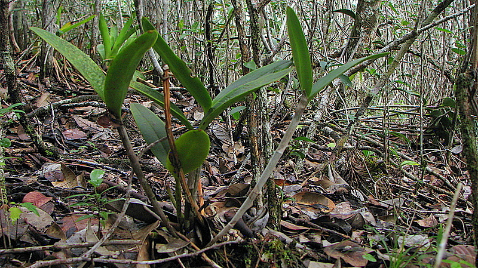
depth check: the dry stick at (173, 147) vs the brown dead leaf at (315, 200), which is farther

the brown dead leaf

What is the distance between the camera and the green orchid leaf at (181, 70)?

85.8 centimeters

How distant is the brown dead leaf at (315, 200) from the reddish brown leaf at (36, 199)?

69.7 centimeters

